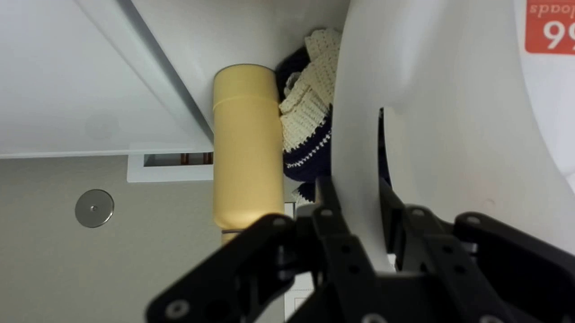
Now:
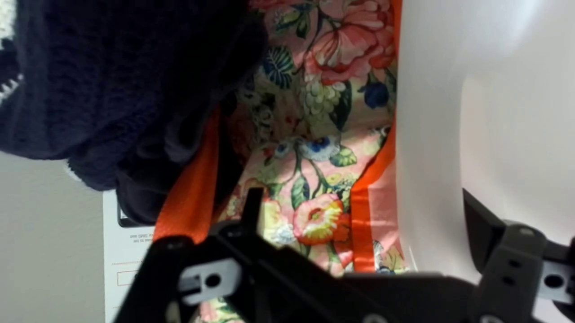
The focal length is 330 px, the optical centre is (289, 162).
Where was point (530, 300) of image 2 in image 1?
on the gripper
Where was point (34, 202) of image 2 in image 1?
hidden
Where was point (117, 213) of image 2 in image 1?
hidden
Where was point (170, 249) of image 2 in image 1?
on the gripper
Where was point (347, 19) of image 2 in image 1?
out of view
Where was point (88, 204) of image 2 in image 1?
hidden
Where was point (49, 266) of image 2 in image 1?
hidden
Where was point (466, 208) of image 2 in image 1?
on the gripper
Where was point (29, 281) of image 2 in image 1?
hidden
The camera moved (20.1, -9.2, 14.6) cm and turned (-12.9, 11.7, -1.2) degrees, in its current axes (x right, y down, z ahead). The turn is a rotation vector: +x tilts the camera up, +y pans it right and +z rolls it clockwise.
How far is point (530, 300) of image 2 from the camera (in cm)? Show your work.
Match in image 1: it moves with the camera, so can't triangulate
Depth by eye ≈ 7.8 cm
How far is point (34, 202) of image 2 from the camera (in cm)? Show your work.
Match in image 1: hidden, so can't triangulate
Depth by eye ≈ 68.1 cm
